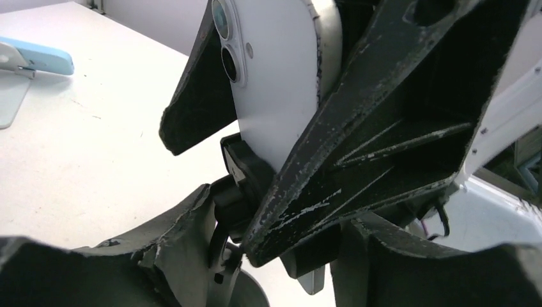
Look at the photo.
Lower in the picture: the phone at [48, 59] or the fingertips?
The fingertips are lower in the picture.

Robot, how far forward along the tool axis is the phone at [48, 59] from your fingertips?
Roughly 25.8 cm ahead of the tips.

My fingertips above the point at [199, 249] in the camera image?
Yes.

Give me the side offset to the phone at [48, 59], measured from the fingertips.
Approximately 31.0 cm to the left.

